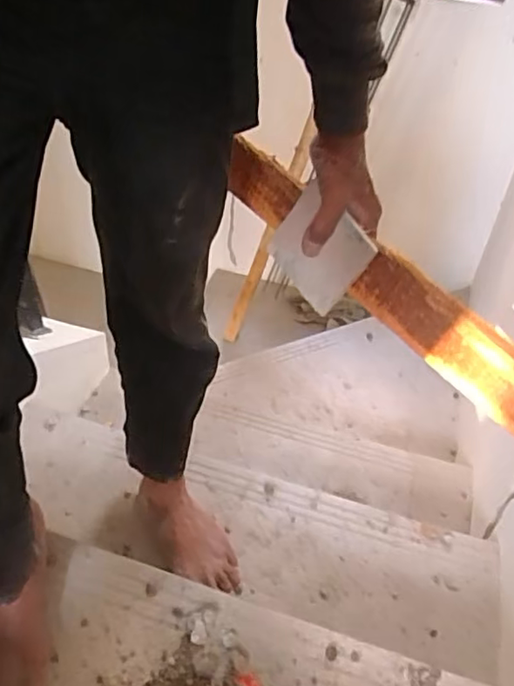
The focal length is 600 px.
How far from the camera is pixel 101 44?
1.368 ft

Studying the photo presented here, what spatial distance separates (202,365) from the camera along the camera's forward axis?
76.9 centimetres

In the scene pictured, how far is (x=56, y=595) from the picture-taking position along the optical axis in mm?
664

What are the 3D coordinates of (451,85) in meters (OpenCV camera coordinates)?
(0.527, -0.696, 1.602)

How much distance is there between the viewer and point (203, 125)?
491 millimetres

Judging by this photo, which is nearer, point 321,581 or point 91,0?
point 91,0

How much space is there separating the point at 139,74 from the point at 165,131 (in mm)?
50

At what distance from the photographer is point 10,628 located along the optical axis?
2.035 feet

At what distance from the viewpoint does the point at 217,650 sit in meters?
0.625

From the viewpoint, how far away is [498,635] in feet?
2.692

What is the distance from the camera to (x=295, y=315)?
6.844 ft

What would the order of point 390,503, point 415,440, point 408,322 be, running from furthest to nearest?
point 415,440
point 390,503
point 408,322

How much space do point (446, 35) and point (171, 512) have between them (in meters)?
1.409

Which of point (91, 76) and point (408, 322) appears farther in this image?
point (408, 322)

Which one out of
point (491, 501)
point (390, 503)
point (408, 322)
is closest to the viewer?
point (408, 322)

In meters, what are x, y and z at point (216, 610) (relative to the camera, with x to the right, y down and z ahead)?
(-0.044, 0.291, 0.655)

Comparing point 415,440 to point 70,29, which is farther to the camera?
point 415,440

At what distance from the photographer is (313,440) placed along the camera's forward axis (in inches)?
50.44

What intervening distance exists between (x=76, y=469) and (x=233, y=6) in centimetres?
77.6

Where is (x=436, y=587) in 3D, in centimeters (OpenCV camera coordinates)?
(26.0, 35.6, 87.1)

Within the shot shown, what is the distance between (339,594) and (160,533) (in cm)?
27.1

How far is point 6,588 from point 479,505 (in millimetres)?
854

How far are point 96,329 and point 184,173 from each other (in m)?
0.844
